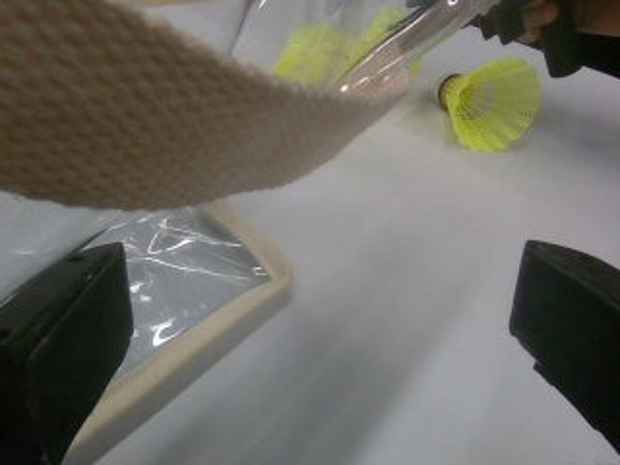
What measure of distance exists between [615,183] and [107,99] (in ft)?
1.224

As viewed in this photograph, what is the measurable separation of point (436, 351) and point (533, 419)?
42 millimetres

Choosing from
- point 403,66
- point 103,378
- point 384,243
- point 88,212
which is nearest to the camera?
point 103,378

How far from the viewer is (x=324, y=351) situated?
0.560ft

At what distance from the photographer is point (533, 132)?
359mm

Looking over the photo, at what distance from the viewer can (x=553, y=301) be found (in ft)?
0.275

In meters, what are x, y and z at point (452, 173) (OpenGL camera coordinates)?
(0.094, 0.039, -0.289)

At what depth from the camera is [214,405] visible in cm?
14.5

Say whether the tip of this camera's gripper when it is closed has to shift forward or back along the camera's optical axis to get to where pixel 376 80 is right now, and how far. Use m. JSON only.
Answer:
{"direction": "forward", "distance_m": 0.021}

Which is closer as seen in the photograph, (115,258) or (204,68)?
(204,68)

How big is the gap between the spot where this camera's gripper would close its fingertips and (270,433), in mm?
69

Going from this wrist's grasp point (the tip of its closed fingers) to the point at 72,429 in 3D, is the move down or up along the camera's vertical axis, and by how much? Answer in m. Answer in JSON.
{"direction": "down", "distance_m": 0.024}

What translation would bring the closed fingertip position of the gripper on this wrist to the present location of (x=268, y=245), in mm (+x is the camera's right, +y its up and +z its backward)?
(-21, 1, -86)

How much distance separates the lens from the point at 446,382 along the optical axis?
0.173 metres

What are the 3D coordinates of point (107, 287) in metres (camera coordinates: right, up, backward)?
(-0.038, -0.010, -0.076)

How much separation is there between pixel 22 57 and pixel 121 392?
0.118 metres

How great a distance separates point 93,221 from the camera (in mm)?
191

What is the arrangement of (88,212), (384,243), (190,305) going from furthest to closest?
(384,243) > (88,212) > (190,305)

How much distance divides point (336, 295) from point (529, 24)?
28.4 centimetres

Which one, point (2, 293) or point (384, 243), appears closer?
point (2, 293)

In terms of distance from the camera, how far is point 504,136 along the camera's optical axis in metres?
0.324

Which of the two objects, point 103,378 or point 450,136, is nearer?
point 103,378

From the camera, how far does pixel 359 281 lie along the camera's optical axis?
20.2 cm

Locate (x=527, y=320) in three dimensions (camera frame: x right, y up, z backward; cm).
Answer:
(4.5, -1.8, -9.1)

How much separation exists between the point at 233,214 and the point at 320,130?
0.143 m

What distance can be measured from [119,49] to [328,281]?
16.4 cm

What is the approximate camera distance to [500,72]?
0.313m
